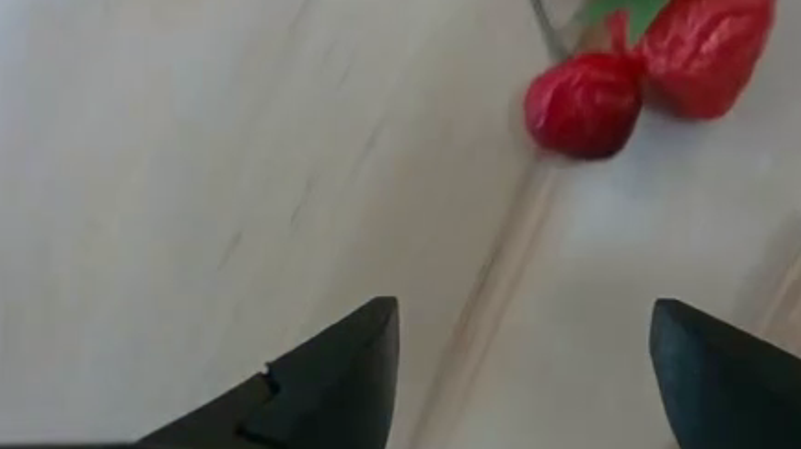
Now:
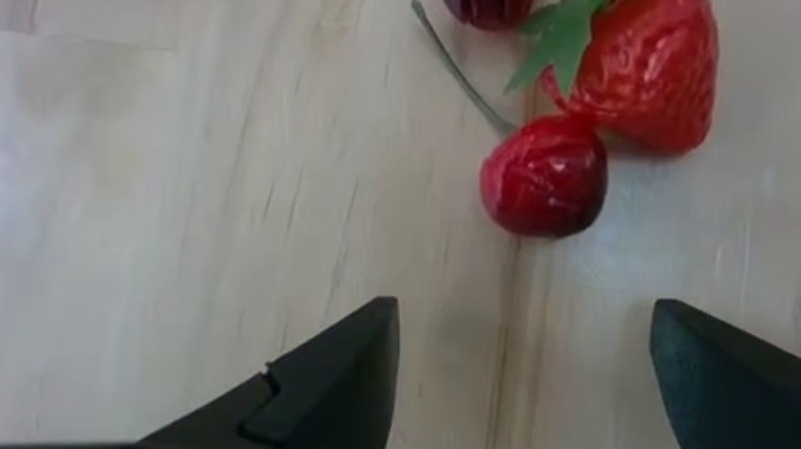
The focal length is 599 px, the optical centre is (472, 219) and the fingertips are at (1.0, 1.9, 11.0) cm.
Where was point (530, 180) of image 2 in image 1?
[573, 105]
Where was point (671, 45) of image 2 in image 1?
[734, 26]
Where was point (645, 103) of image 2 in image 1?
[694, 70]
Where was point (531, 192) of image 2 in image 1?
[570, 115]
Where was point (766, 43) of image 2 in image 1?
out of view
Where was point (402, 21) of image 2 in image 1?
out of view
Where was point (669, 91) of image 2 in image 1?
[718, 66]
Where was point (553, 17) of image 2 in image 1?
out of view
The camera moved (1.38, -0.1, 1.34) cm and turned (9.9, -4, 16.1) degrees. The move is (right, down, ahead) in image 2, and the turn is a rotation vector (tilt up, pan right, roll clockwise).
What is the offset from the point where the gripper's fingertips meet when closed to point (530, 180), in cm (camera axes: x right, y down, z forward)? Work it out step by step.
In image 1: (573, 105)
Lens distortion: small
Without the rotation = (573, 105) rotated by (-9.9, 4, -16.1) degrees = (592, 179)
Shift in x = 592 - 530 = 62 px
Pixels from centre = 592 - 472 = 120 px
Depth = (focal length × move right - pixels from centre × move ahead) / shift = (599 × 1.38 - 120 × 1.34) / 62 = (826.62 - 160.8) / 62 = 665.82 / 62 = 10.7 cm
Right of the camera = (x - centre x) × depth / focal length = (530 - 472) × 10.7 / 599 = 1.0 cm
Down from the camera = (y - centre y) × depth / focal length = (180 - 219) × 10.7 / 599 = -0.7 cm
From the fingertips = (right, down, depth) - fingertips = (1.0, -0.7, 10.7) - (1.0, 1.9, 11.0) = (0.0, -2.6, -0.3) cm
Between the fingers? no
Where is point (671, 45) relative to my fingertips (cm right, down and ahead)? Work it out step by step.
In image 1: (734, 26)
Lens distortion: small
Without the rotation = (734, 26) rotated by (-9.9, 4, -16.1) degrees = (721, 62)
Shift in x = 721 - 671 = 50 px
Pixels from centre = 721 - 472 = 249 px
Depth = (focal length × move right - pixels from centre × move ahead) / shift = (599 × 1.38 - 249 × 1.34) / 50 = (826.62 - 333.66) / 50 = 492.96 / 50 = 9.9 cm
Right of the camera = (x - centre x) × depth / focal length = (671 - 472) × 9.9 / 599 = 3.3 cm
Down from the camera = (y - centre y) × depth / focal length = (45 - 219) × 9.9 / 599 = -2.9 cm
From the fingertips = (right, down, depth) - fingertips = (3.3, -2.9, 9.9) - (1.0, 1.9, 11.0) = (2.3, -4.8, -1.1) cm
Between the fingers? no
